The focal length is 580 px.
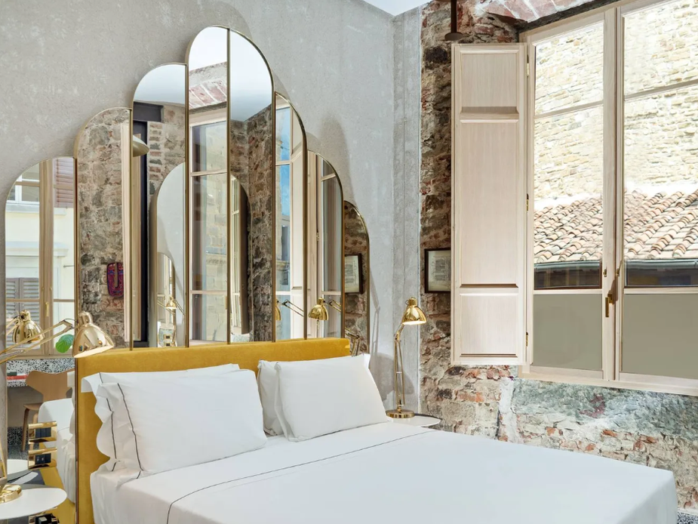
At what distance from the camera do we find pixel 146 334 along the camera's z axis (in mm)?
2826

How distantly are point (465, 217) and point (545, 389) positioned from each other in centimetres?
129

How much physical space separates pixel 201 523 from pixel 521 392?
8.98 feet

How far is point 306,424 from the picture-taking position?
288 cm

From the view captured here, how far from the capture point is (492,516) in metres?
1.81

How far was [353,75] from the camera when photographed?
411 centimetres

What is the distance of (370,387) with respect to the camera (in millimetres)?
3256

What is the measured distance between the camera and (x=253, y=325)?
3.31m

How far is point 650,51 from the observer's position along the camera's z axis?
3489 mm

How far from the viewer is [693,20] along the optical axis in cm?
333

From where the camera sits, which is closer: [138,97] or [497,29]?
[138,97]

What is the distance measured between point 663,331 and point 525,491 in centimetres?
188

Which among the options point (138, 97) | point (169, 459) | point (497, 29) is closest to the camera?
point (169, 459)

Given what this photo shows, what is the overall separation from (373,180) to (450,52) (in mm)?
1067

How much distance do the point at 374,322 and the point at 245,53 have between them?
6.55 ft

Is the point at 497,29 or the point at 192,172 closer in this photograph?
the point at 192,172

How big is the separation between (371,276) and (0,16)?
8.67 ft

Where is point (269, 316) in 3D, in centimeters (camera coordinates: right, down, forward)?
(-47, 32, 338)

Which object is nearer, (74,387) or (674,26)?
(74,387)

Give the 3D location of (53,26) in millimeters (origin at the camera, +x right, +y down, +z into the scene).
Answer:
(-1326, -1054, 2606)

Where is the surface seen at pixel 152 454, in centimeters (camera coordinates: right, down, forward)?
(-78, 76, 230)

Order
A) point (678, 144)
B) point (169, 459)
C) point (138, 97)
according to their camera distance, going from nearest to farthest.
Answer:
point (169, 459)
point (138, 97)
point (678, 144)

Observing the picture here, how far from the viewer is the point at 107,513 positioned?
2.30 meters
